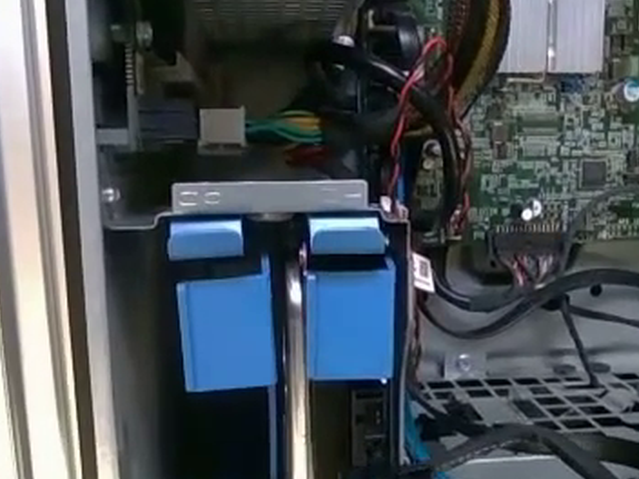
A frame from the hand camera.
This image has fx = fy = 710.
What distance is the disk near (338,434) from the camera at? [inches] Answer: 6.8
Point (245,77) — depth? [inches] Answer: 11.3
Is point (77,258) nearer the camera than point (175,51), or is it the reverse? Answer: point (77,258)
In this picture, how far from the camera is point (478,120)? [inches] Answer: 11.8
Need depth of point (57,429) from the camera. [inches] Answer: 12.8
